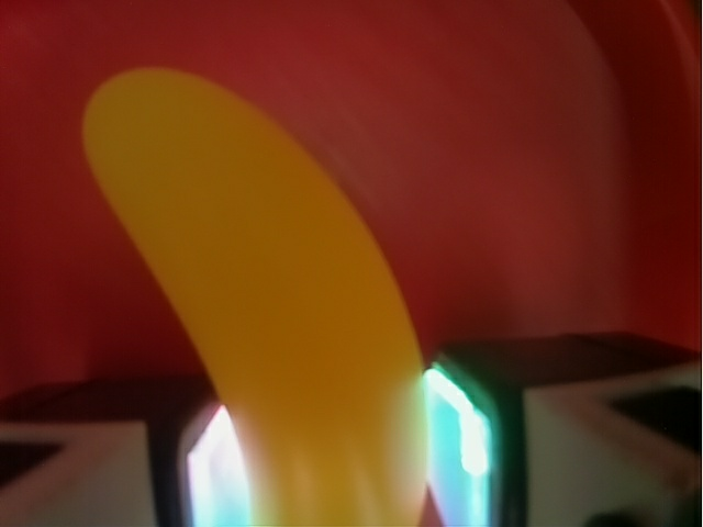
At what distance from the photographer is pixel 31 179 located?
0.06 m

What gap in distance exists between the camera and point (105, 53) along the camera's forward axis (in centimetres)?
6.1

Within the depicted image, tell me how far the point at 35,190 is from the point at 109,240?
0.053ft

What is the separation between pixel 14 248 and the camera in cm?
6.0

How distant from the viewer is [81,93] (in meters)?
0.06

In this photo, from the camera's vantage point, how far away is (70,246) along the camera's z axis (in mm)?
62

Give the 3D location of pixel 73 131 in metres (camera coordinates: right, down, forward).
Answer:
(-0.046, -0.024, 0.061)

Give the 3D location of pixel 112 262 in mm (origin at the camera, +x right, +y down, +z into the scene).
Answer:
(-39, -1, 63)

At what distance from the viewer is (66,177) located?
0.201 ft

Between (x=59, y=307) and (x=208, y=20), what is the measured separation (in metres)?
0.06

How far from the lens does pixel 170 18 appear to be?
0.203 feet

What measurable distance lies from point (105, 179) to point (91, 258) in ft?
0.05

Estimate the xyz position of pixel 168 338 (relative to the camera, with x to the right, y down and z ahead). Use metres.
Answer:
(-0.030, 0.013, 0.065)

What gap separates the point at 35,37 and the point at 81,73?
12 millimetres

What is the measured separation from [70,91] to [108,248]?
2.9 centimetres

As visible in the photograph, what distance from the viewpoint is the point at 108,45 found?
2.39 inches

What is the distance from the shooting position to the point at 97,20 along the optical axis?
6.0 centimetres
